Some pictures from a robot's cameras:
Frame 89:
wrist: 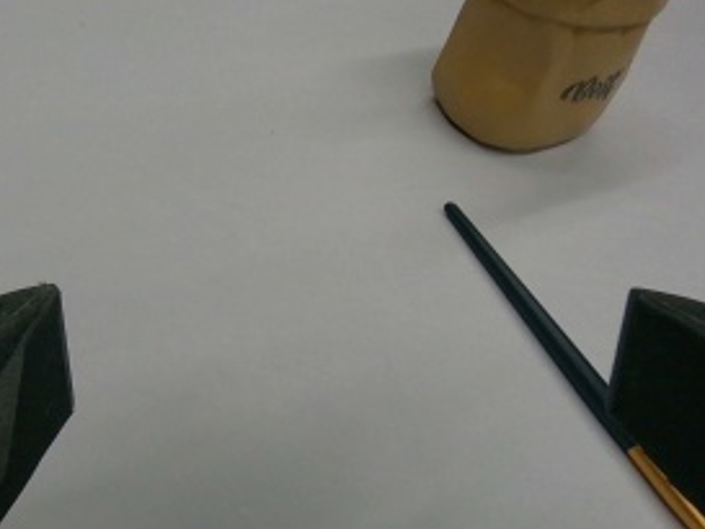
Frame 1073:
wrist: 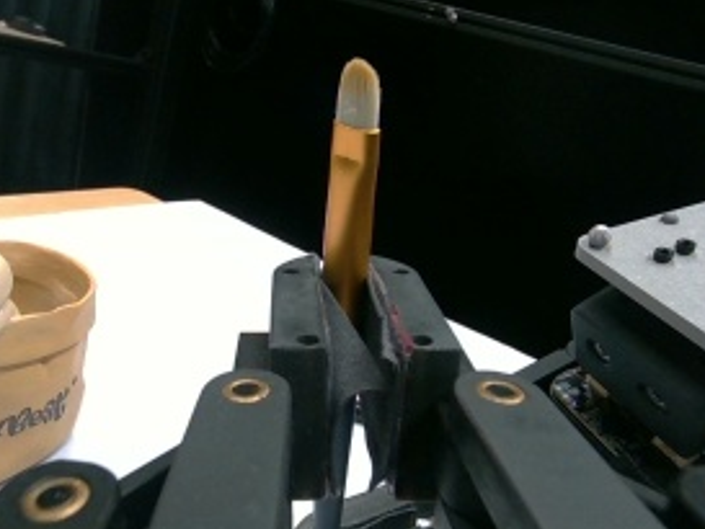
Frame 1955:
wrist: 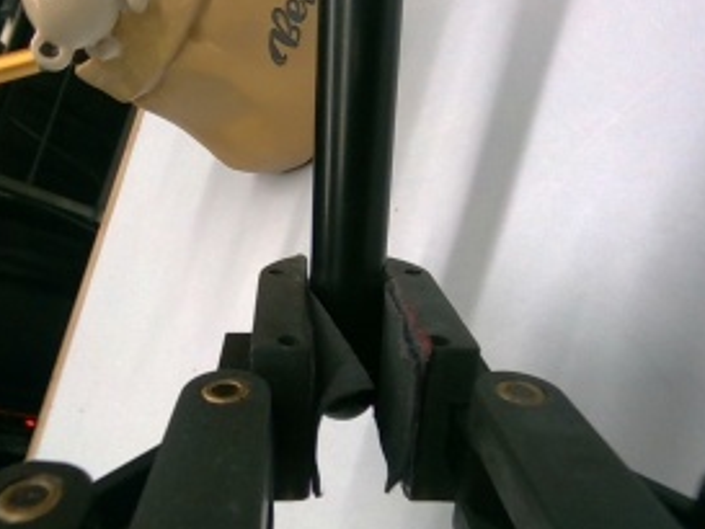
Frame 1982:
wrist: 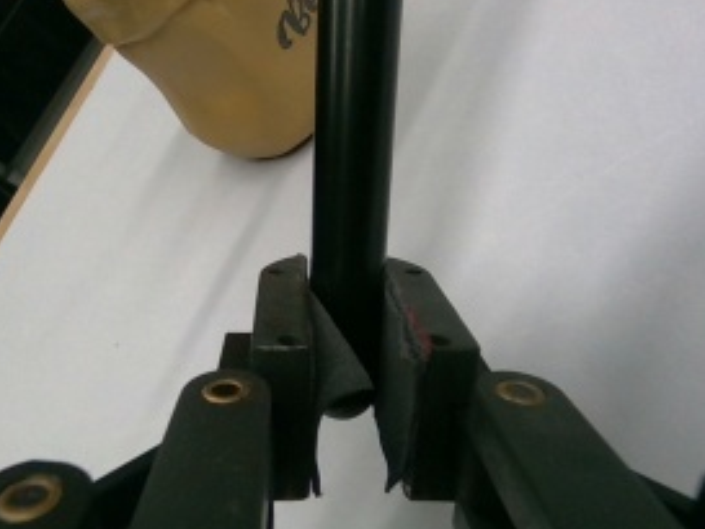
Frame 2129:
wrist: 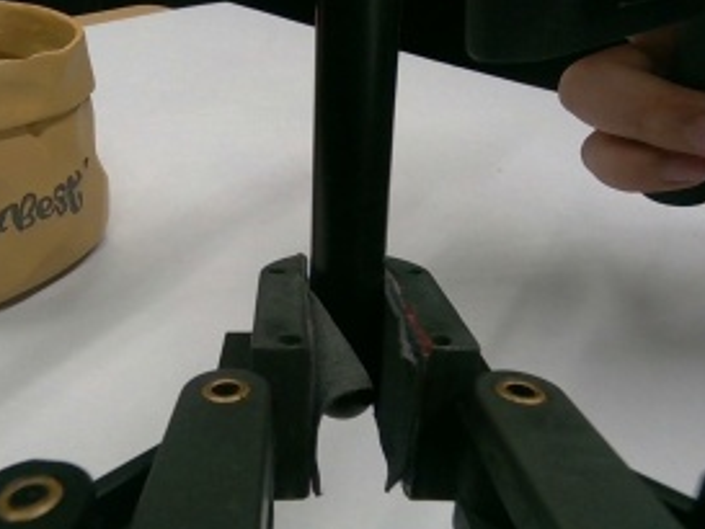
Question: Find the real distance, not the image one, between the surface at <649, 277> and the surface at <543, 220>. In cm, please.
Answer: 5.2

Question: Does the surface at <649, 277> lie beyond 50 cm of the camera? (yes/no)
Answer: no

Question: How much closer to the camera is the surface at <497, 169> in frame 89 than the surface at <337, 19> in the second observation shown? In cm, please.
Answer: 103.2

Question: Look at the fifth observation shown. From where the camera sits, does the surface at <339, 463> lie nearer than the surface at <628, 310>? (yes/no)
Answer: yes

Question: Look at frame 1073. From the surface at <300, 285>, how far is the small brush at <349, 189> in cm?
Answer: 1.9

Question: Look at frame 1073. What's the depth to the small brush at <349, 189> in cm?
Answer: 10.3

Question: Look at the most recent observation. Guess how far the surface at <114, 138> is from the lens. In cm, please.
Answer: 28.4

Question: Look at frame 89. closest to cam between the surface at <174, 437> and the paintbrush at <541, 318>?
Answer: surface at <174, 437>

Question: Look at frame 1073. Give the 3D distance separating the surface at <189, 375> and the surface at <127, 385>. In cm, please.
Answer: 4.0

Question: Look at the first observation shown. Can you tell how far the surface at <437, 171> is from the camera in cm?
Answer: 25.3

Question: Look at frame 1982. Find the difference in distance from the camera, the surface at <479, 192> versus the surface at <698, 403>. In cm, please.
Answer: 4.5

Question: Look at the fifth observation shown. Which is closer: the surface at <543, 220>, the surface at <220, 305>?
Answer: surface at <220, 305>

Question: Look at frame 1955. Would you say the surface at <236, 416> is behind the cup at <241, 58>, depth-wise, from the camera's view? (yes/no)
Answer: no

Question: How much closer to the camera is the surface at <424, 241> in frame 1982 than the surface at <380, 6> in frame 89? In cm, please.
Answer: 21.0

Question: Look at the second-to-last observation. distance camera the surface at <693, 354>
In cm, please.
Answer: 10.3

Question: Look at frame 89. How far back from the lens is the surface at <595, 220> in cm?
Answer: 24.9

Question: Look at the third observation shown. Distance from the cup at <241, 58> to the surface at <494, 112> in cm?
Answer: 7.4

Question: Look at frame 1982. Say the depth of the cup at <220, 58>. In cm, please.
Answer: 16.2

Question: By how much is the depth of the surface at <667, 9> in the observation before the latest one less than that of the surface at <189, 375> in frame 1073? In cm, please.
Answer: 18.2

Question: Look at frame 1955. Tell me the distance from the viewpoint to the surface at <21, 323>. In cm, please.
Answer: 148.7

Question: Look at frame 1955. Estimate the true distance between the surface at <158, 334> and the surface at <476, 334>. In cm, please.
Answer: 17.8

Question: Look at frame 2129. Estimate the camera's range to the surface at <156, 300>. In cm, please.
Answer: 19.0

